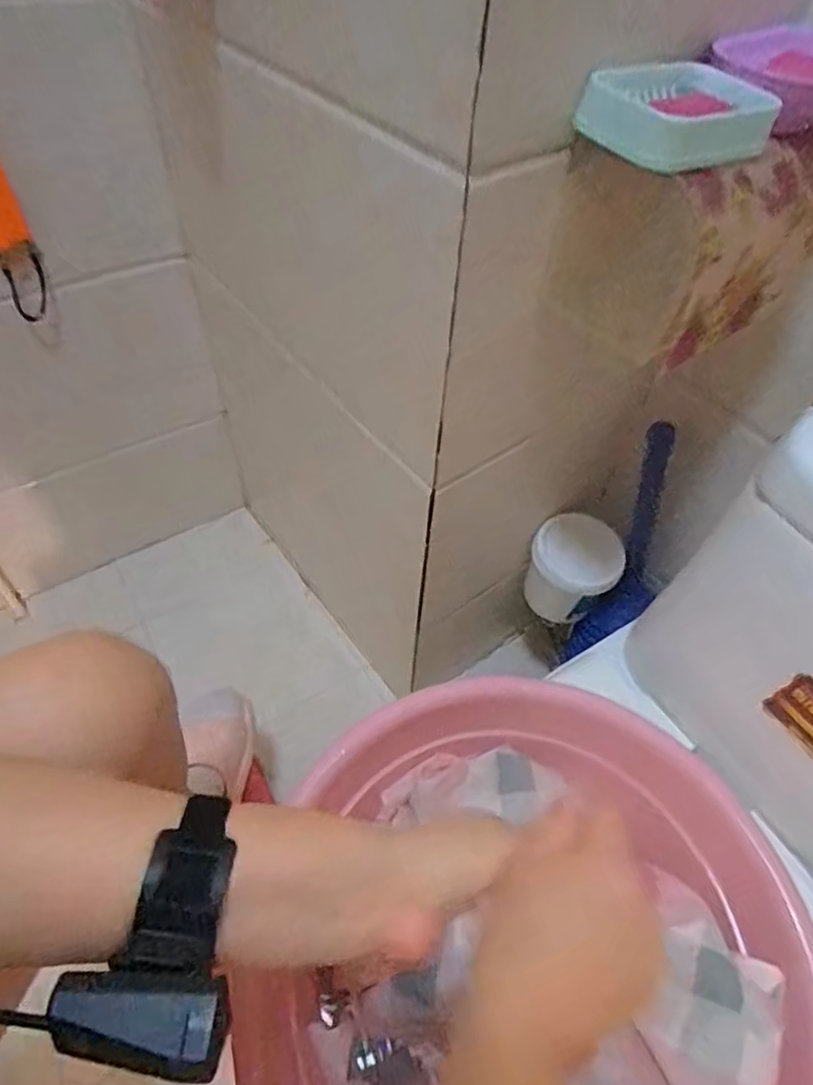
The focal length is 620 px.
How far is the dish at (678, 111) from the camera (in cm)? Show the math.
Endpoints: (587, 79), (763, 150)
Physical size ≈ 12.8 cm
Size in the image = √((763 - 587)² + (150 - 79)²) = 190 px
Distance from the camera = focal length × physical size / size in the image = 620 × 12.8 / 190 = 41.8 cm
